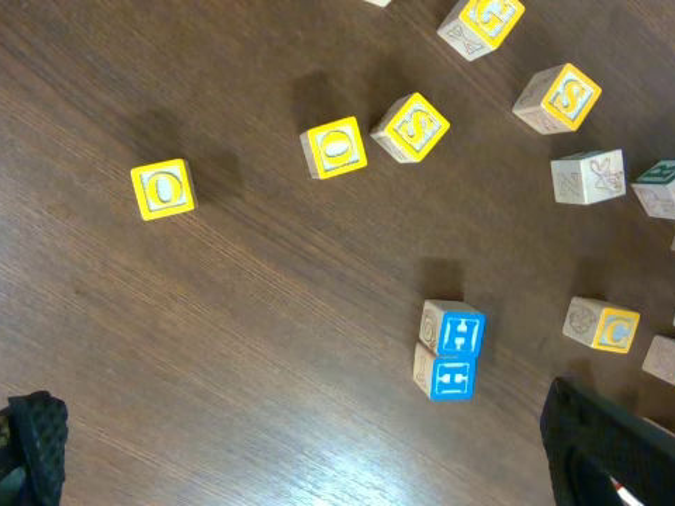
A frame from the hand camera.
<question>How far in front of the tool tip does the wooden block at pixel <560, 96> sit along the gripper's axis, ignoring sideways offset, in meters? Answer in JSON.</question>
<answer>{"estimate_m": 0.224}</answer>
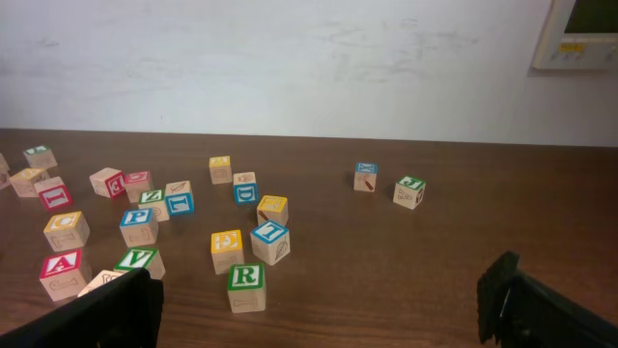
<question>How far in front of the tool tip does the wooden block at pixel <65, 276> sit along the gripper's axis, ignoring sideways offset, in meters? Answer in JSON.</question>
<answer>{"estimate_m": 0.147}</answer>
